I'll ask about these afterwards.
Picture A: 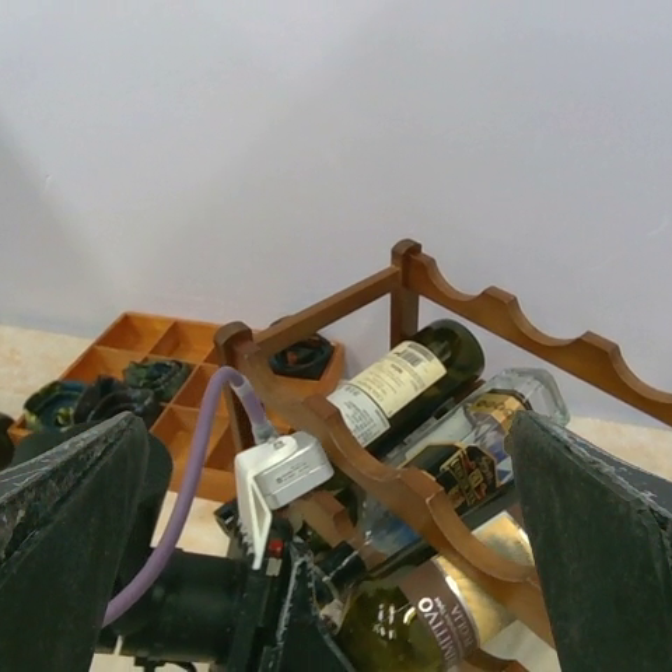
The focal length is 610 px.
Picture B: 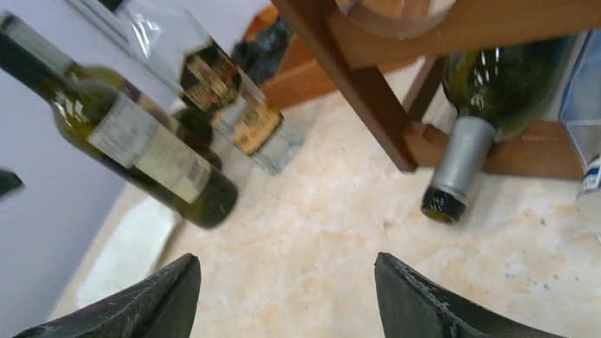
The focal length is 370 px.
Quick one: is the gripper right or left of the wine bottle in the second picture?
right
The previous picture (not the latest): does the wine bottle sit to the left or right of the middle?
right
